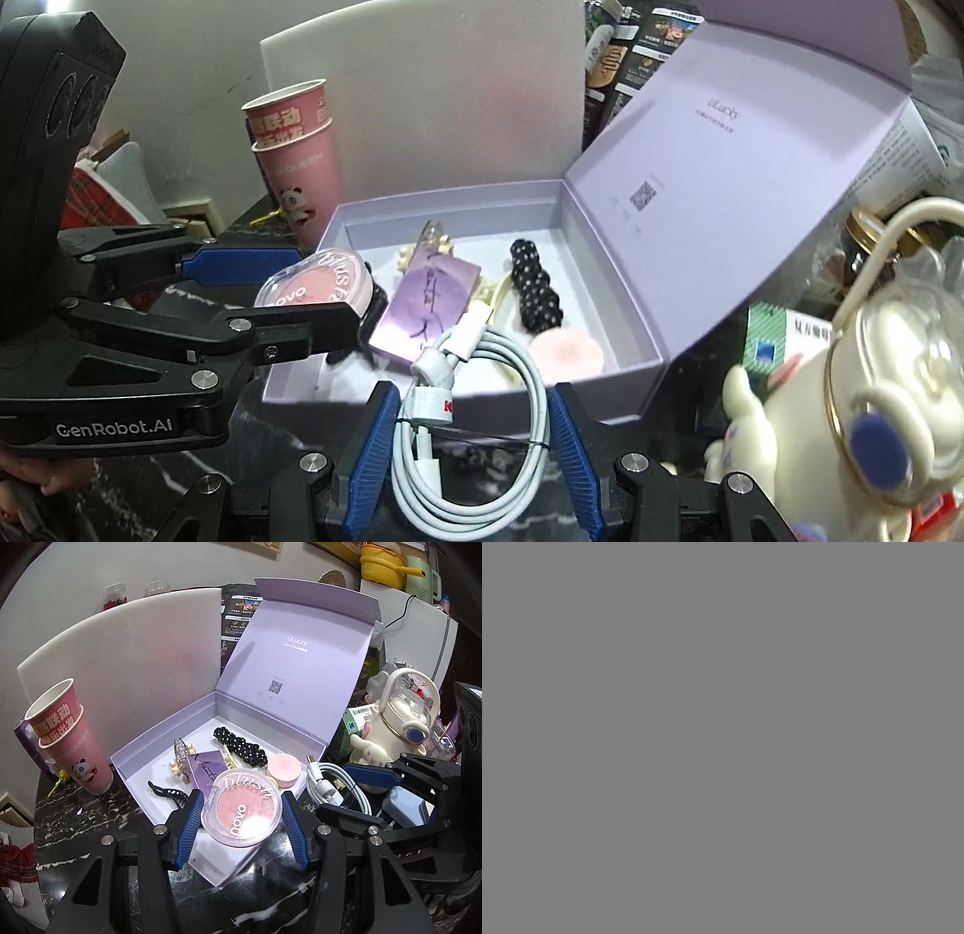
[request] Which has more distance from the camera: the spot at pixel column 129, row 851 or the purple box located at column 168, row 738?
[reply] purple box located at column 168, row 738
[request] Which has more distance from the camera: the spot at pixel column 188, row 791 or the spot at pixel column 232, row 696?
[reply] spot at pixel column 232, row 696
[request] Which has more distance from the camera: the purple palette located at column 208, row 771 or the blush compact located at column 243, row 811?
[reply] purple palette
